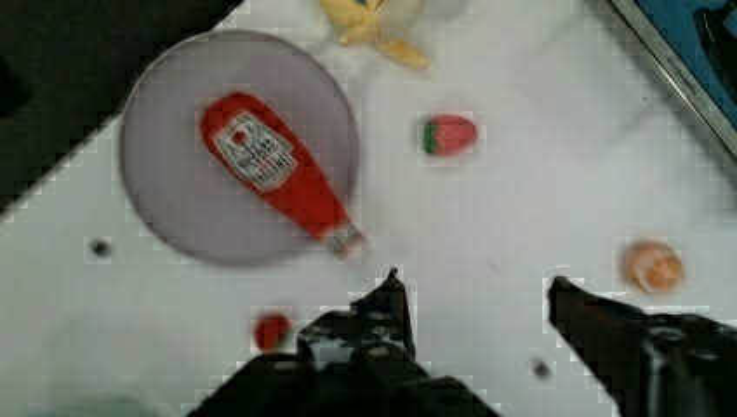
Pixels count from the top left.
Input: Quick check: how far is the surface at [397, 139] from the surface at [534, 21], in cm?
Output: 18.9 centimeters
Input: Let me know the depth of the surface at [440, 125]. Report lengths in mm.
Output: 561 millimeters
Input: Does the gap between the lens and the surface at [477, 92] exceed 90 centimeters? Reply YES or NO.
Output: NO
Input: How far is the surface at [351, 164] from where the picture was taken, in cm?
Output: 55.4 centimeters
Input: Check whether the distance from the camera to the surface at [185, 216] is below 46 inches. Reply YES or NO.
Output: YES
